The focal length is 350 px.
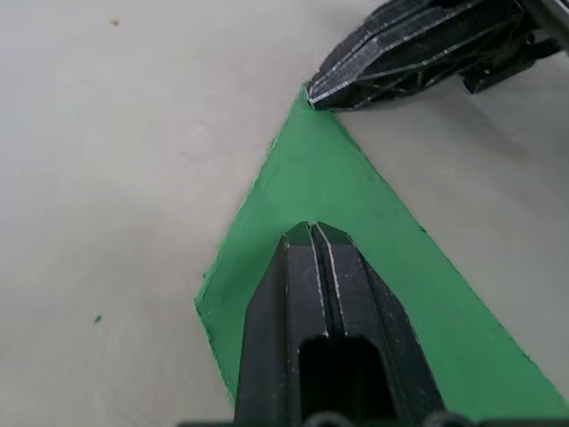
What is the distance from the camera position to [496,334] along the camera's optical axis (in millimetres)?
101

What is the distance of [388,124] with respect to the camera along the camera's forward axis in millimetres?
131

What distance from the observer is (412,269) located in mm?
108

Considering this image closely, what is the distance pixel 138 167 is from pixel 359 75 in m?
0.076

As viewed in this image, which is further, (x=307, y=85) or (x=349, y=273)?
(x=307, y=85)

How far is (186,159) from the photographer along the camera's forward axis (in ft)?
0.366

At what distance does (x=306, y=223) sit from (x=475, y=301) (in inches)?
2.42

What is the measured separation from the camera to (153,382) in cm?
8.3

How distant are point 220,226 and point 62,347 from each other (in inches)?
1.93

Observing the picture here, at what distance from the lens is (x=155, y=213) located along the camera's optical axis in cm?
10.2

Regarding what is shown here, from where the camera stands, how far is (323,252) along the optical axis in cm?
7.4

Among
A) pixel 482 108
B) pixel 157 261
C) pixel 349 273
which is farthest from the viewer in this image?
pixel 482 108

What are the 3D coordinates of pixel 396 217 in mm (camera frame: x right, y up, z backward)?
(37, -2, -116)

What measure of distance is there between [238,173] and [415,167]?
0.063m

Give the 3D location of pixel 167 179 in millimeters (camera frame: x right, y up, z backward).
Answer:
(-36, 10, -108)

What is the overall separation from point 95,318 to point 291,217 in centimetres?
5.9

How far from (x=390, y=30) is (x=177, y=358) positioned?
4.45 inches

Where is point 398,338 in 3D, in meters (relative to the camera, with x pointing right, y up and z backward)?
(0.020, -0.022, -0.061)

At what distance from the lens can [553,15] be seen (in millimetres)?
95

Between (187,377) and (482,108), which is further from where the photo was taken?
(482,108)

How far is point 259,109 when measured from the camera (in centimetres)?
12.4

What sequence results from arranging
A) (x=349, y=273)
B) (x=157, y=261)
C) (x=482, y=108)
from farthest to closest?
(x=482, y=108) → (x=157, y=261) → (x=349, y=273)

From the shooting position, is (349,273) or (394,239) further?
(394,239)
